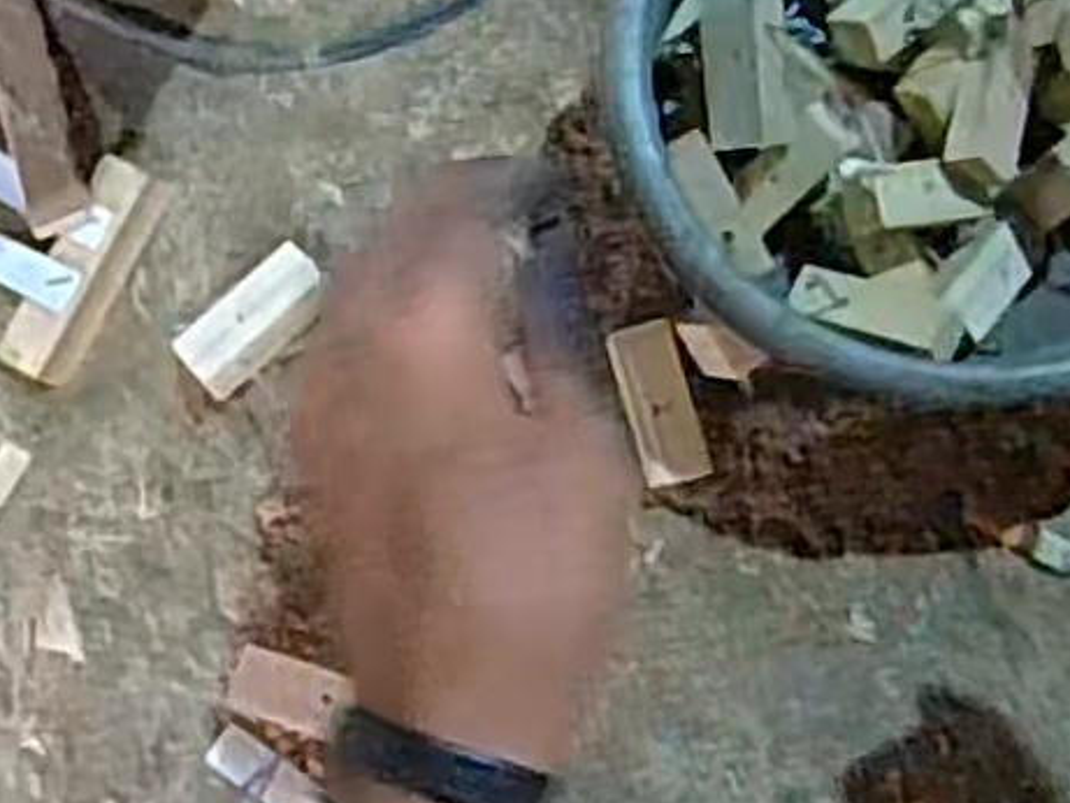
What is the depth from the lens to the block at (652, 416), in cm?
51.0
